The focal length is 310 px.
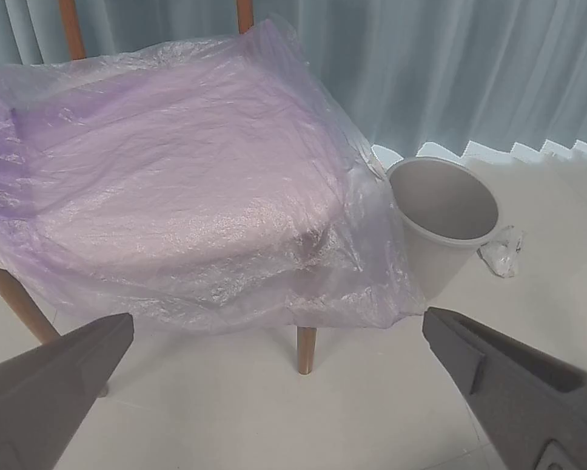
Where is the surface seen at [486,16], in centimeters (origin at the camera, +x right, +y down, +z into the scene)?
(53.7, -55.0, 63.2)

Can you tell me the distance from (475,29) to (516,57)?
0.174 metres

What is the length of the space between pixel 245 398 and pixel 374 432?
0.224 m

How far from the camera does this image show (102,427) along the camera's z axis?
46.6 cm

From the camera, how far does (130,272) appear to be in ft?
0.700

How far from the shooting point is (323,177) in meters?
0.252

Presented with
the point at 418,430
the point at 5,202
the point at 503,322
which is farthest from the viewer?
the point at 503,322

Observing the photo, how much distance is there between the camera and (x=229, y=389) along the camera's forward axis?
544 mm

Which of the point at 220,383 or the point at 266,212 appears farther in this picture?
the point at 220,383

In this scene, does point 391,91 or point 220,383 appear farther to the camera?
point 391,91

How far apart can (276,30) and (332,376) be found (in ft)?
1.887

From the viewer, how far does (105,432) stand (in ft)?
1.509

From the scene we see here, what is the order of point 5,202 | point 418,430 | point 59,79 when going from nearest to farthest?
point 5,202 < point 59,79 < point 418,430

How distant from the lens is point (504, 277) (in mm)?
704

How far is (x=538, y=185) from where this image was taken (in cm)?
92.6

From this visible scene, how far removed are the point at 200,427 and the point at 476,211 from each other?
0.639m

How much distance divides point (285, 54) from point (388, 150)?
705 millimetres

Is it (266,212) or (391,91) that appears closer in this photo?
(266,212)

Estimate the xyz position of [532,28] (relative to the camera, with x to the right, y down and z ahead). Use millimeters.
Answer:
(706, -539, 644)

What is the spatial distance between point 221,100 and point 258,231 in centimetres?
16.4

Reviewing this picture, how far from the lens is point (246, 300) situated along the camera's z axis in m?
0.226

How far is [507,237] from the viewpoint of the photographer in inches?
27.34

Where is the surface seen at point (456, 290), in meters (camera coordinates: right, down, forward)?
(0.369, 0.137, 0.687)
